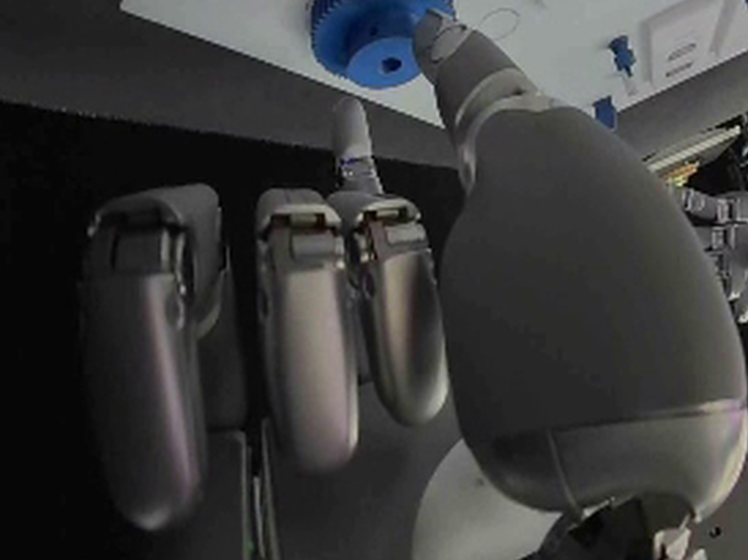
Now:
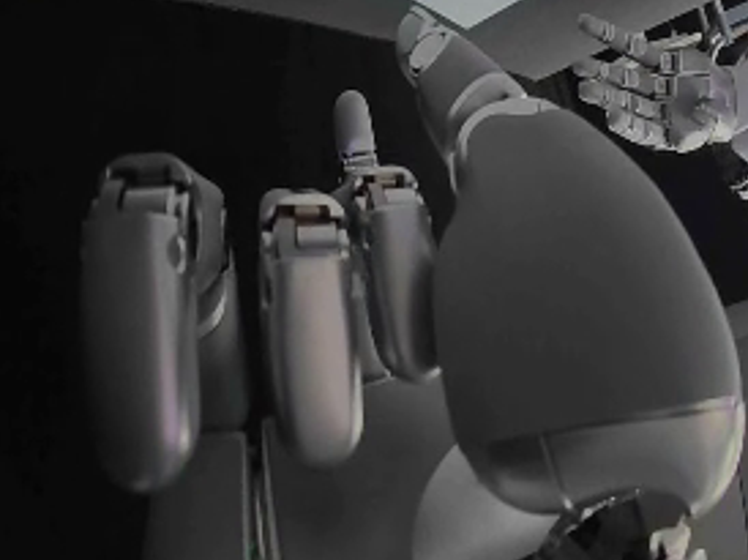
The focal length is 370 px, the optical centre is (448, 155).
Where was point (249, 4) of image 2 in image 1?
[309, 143]
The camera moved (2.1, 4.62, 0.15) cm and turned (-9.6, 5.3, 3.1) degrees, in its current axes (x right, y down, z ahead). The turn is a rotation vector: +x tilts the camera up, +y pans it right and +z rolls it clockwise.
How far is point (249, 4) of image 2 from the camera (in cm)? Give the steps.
In image 1: (309, 143)
Lens distortion: too large to triangulate
Depth ≈ 23.9 cm
